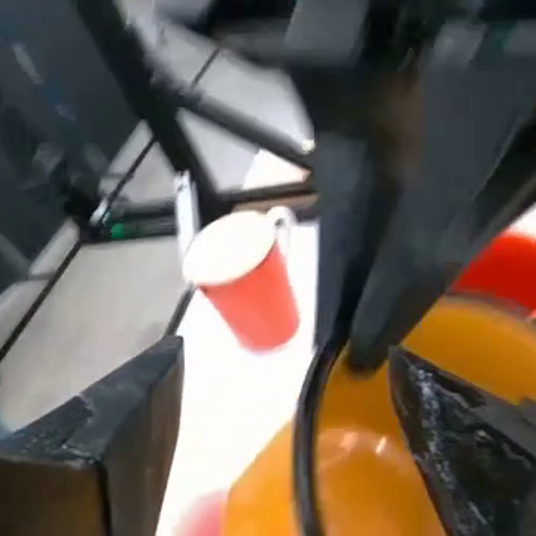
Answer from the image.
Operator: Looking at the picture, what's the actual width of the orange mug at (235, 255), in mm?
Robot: roughly 92 mm
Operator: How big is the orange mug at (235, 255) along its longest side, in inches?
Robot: Approximately 5.4 in.
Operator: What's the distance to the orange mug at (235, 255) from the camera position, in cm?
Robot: I'd estimate 44.8 cm.
